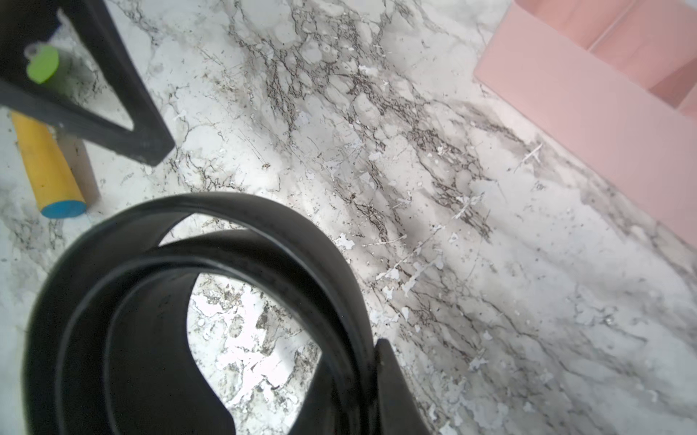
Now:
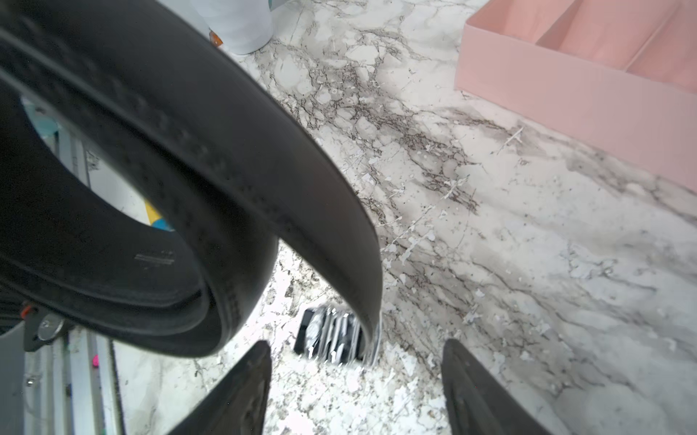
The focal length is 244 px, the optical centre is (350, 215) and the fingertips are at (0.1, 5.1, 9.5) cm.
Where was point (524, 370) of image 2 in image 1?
[526, 423]
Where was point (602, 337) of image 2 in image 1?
[598, 388]
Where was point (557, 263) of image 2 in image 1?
[564, 307]
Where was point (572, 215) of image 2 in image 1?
[581, 254]
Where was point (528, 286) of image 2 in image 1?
[535, 330]
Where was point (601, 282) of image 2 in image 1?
[601, 330]
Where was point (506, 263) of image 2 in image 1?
[516, 303]
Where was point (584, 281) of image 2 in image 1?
[587, 328]
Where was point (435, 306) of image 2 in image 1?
[440, 348]
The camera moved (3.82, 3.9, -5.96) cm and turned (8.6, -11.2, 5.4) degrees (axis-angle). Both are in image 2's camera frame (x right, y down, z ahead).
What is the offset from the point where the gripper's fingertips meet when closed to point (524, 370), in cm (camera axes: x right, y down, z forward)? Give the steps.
Same point in image 1: (526, 423)
Lens distortion: small
Corrected for the turn = (526, 423) rotated by (-8.6, 11.2, -5.4) degrees = (688, 528)
Disparity in x = 688 - 524 = 164 px
Pixels from centre = 688 - 350 = 338 px
Depth = (focal length * move right - pixels from centre * move ahead) / disparity = (244 * 3.82 - 338 * (-5.96)) / 164 = (932.08 - (-2014.48)) / 164 = 2946.56 / 164 = 18.0 cm
Right of the camera ≈ 12.9 cm
Down from the camera ≈ 10.7 cm
Offset = (right, down, depth) - fingertips = (12.9, 10.7, 18.0) - (0.1, 5.1, 9.5) = (12.8, 5.6, 8.5) cm
Between the fingers? no
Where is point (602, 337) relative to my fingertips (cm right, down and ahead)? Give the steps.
Same point in image 1: (598, 388)
Lens distortion: small
Corrected for the turn = (598, 388) rotated by (-8.6, 11.2, -5.4) degrees = (805, 480)
Disparity in x = 805 - 602 = 203 px
Pixels from centre = 805 - 350 = 455 px
Depth = (focal length * move right - pixels from centre * move ahead) / disparity = (244 * 3.82 - 455 * (-5.96)) / 203 = (932.08 - (-2711.8)) / 203 = 3643.88 / 203 = 18.0 cm
Right of the camera ≈ 18.7 cm
Down from the camera ≈ 8.4 cm
Offset = (right, down, depth) - fingertips = (18.7, 8.4, 18.0) - (0.1, 5.1, 9.5) = (18.6, 3.3, 8.5) cm
Between the fingers? no
